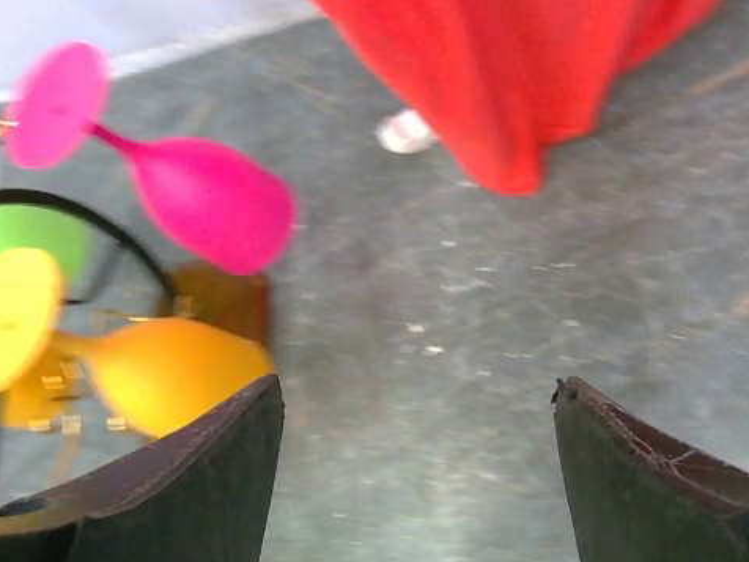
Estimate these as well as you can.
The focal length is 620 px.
side offset from the jaws to the red cloth at x=507, y=43 (centimeters): right: 5
approach-axis distance from the jaw tips to the red cloth at x=507, y=43 (centimeters): 29
